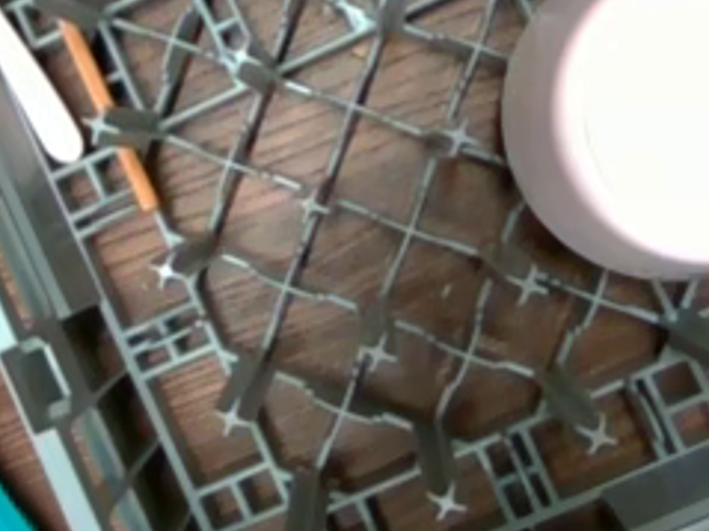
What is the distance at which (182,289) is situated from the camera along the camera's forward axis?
396 mm

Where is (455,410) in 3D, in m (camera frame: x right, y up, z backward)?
(0.040, -0.058, -0.403)

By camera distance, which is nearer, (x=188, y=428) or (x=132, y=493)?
(x=132, y=493)

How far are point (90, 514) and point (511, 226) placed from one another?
0.191m

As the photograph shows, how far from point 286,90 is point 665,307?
0.172m

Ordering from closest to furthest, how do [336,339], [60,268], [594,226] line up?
[594,226] < [60,268] < [336,339]

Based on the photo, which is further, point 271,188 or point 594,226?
point 271,188

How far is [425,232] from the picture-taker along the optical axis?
39.2 centimetres

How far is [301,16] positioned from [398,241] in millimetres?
100

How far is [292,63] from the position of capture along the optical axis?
383mm

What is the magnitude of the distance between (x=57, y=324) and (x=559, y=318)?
7.69 inches

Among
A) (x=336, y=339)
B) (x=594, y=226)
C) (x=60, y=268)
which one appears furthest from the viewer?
(x=336, y=339)

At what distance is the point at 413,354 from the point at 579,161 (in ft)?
0.411

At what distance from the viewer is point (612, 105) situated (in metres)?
0.304

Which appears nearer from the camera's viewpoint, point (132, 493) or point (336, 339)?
point (132, 493)

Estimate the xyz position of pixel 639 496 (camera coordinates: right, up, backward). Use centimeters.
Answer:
(10.5, -8.5, -38.1)

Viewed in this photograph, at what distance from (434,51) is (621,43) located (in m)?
0.099

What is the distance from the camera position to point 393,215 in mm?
394

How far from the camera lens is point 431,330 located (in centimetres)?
39.9

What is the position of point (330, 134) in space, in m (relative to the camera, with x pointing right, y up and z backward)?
(-0.010, 0.054, -0.391)

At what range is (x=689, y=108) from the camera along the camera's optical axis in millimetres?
303

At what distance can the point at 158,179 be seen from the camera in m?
0.392

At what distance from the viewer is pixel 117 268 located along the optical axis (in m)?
0.394
